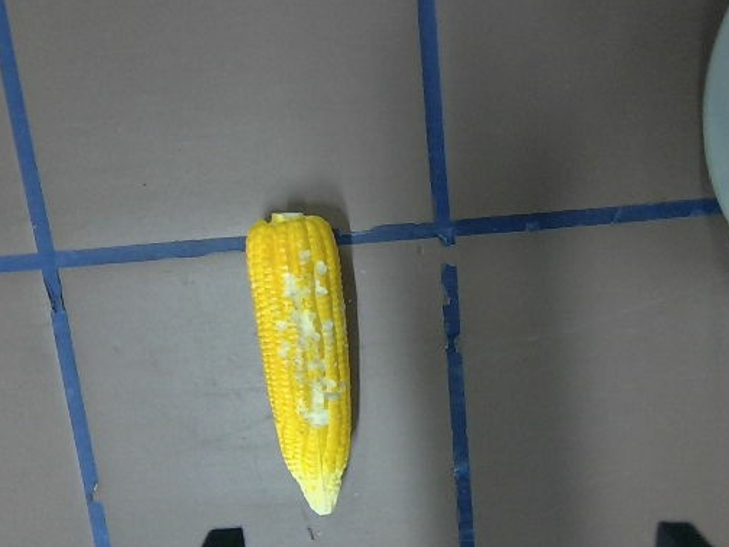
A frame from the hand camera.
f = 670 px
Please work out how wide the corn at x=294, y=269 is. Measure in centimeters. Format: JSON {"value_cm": 4.8}
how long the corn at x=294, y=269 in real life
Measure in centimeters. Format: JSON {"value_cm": 18.4}
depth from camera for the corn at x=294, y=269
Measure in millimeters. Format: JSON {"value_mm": 361}
